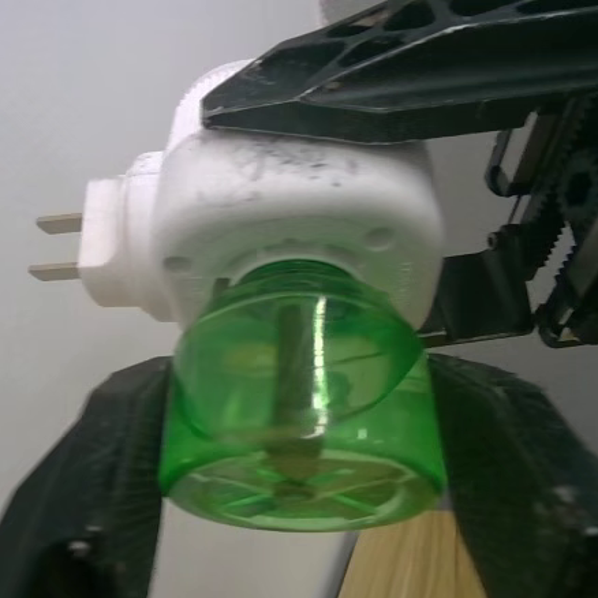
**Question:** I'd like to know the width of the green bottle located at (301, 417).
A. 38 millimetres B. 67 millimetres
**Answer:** A. 38 millimetres

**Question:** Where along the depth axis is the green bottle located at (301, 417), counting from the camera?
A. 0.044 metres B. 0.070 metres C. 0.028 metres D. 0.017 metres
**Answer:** B. 0.070 metres

